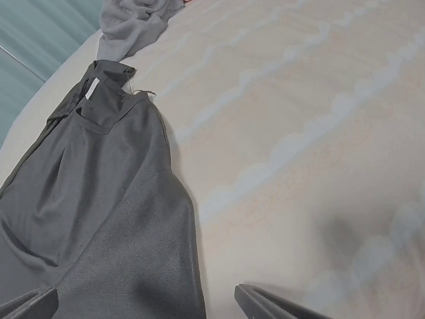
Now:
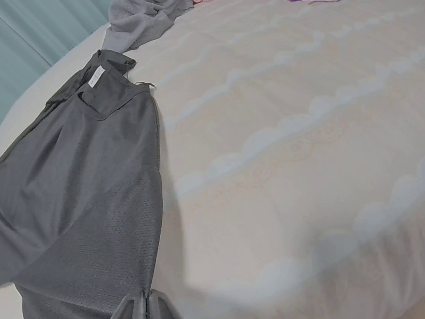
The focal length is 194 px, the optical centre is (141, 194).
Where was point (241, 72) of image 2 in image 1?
[252, 72]
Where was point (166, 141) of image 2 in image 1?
[185, 154]
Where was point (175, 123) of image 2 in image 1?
[192, 134]
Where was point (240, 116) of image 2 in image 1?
[262, 121]
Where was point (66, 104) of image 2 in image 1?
[68, 120]
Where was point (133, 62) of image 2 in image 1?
[132, 70]
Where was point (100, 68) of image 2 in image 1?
[96, 79]
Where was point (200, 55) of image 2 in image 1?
[204, 56]
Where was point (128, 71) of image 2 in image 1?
[128, 80]
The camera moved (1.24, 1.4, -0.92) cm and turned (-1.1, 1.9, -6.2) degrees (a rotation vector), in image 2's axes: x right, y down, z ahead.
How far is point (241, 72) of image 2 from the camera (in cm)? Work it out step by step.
Match in image 1: (252, 72)
Lens distortion: too large to triangulate
Depth by eye ≈ 15.3 cm
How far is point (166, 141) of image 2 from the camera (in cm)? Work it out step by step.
Match in image 1: (185, 154)
Lens distortion: small
With the camera's turn undone = (185, 154) rotated by (1.1, -1.9, 6.2) degrees = (183, 155)
Parallax in x = 183 − 166 = 17 px
Pixels from centre = 183 − 141 = 42 px
Depth = (focal length × move right − pixels from centre × move ahead) ÷ parallax = (194 × 1.24 − 42 × (-0.92)) ÷ 17 = (240.56 − (-38.64)) ÷ 17 = 279.2 ÷ 17 = 16.4 cm
